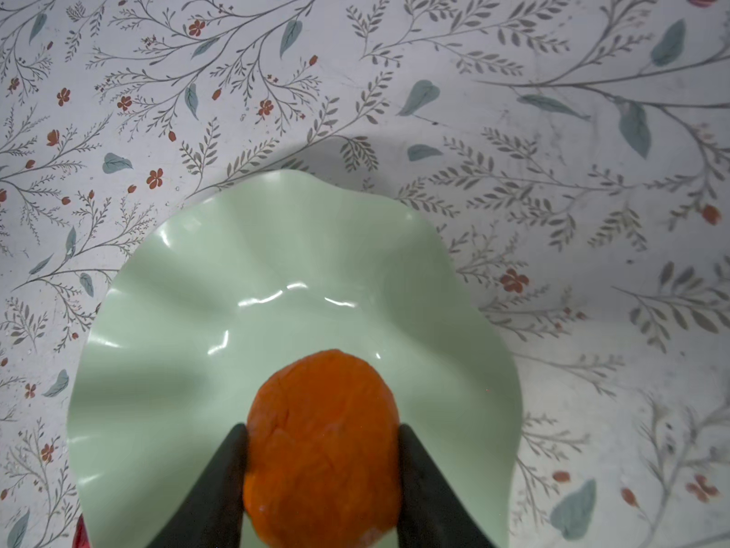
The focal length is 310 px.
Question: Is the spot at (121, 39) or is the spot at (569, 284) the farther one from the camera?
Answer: spot at (121, 39)

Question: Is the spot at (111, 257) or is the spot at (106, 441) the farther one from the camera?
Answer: spot at (111, 257)

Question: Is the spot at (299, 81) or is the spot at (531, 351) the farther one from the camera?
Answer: spot at (299, 81)

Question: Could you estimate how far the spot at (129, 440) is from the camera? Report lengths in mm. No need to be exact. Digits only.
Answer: 162

